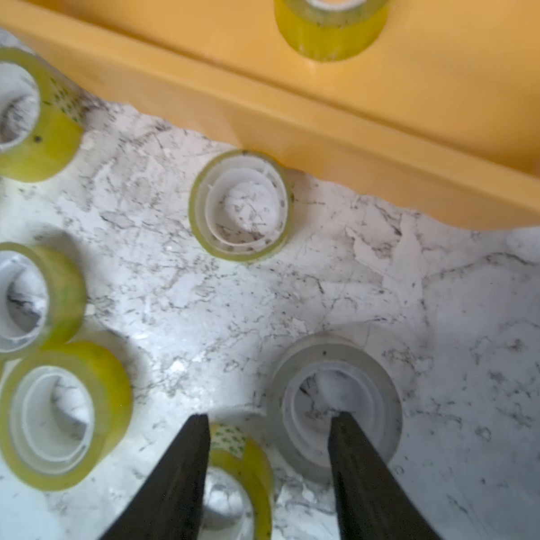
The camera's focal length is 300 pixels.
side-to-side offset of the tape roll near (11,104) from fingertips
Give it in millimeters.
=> Left 123 millimeters
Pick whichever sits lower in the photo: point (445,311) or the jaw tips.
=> The jaw tips
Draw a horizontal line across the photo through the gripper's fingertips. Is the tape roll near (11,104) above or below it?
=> Above
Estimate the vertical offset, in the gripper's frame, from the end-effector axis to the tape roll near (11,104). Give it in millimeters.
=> Up 88 millimeters
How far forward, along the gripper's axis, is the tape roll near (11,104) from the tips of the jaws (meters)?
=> 0.09 meters
